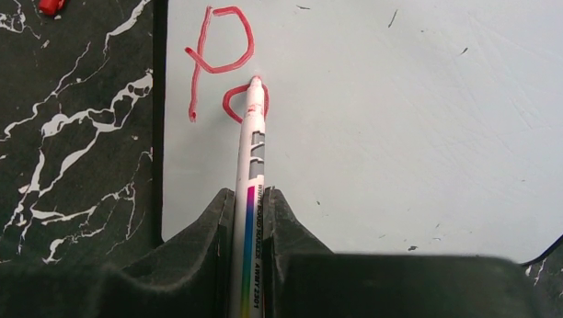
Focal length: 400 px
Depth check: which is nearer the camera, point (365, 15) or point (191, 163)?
Point (365, 15).
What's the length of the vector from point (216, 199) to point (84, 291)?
About 9.8 centimeters.
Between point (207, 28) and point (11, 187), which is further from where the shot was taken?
Point (11, 187).
